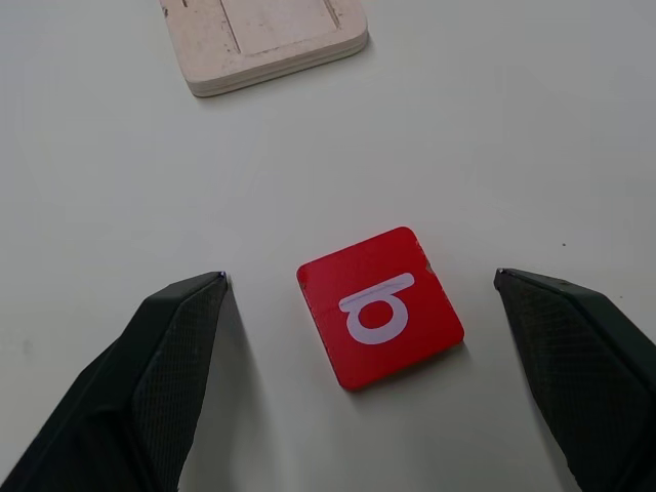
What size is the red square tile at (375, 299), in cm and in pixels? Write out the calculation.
Actual size ≈ 3.0 cm
Edges: (352, 246), (406, 366)
Size in pixels = √((406 - 352)² + (366 - 246)²) = 132 px
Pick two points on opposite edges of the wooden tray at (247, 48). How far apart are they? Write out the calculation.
Actual size ≈ 5.9 cm
Edges: (174, 48), (362, 48)
Size in pixels = 362 - 174 = 188 px
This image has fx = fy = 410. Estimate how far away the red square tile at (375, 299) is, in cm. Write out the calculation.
Depth = focal length × actual size / size in pixels = 410 × 3.0 / 132 = 9.3 cm
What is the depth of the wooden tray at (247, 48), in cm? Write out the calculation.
Depth = focal length × actual size / size in pixels = 410 × 5.9 / 188 = 12.9 cm
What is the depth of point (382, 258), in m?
0.10
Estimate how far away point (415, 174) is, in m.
0.11
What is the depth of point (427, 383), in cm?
9.4
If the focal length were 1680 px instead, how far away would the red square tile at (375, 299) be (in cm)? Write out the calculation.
Depth = focal length × actual size / size in pixels = 1680 × 3.0 / 132 = 38.2 cm
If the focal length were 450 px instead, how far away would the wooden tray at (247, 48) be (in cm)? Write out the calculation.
Depth = focal length × actual size / size in pixels = 450 × 5.9 / 188 = 14.1 cm
